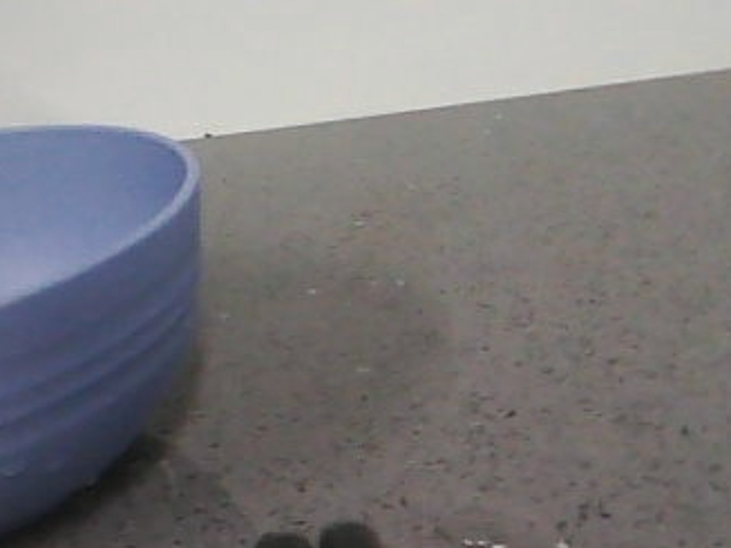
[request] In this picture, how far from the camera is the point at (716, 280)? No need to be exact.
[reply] ~14 in
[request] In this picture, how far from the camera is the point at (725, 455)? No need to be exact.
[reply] ~10 in
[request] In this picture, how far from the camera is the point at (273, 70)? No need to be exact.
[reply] ~22 in
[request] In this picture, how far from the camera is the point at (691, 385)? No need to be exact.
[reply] ~11 in
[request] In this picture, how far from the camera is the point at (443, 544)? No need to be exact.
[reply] ~9 in
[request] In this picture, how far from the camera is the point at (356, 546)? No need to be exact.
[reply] ~4 in
